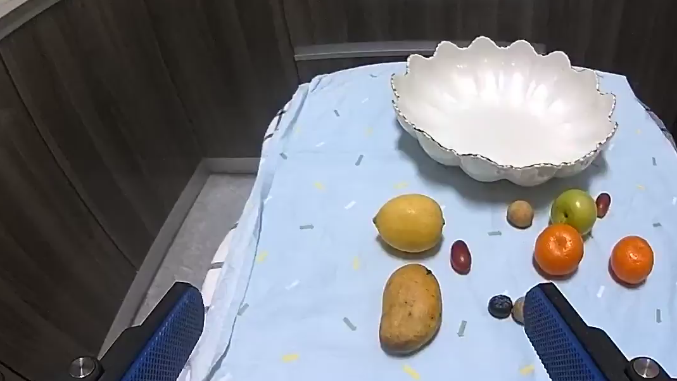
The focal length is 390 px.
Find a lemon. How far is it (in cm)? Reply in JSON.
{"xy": [408, 223], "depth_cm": 33.7}
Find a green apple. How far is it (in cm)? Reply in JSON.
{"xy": [574, 208], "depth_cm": 32.9}
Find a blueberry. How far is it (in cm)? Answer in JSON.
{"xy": [499, 305], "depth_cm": 29.7}
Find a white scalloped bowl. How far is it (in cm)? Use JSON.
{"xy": [517, 114], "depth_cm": 49.9}
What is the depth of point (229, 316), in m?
0.322
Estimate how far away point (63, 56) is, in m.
0.585
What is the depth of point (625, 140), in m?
0.437
